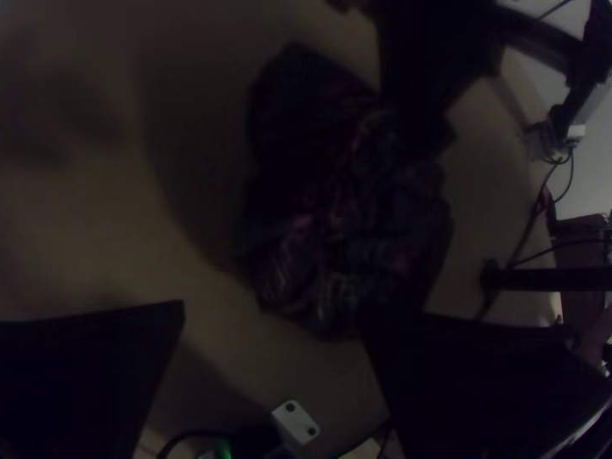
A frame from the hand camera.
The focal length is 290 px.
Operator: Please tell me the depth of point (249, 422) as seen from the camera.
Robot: Around 22.2 cm.
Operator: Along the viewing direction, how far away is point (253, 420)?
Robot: It's about 22.4 cm away.
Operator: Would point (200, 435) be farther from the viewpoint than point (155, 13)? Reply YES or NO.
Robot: NO
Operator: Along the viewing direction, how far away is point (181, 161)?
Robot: Approximately 23.1 cm.
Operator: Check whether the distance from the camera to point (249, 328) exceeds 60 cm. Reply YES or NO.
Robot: NO
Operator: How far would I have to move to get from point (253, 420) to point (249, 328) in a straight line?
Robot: 9.1 cm or so.
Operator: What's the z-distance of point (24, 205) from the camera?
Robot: Looks like 17.3 cm.
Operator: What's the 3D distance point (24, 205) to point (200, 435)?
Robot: 26.9 cm or so.
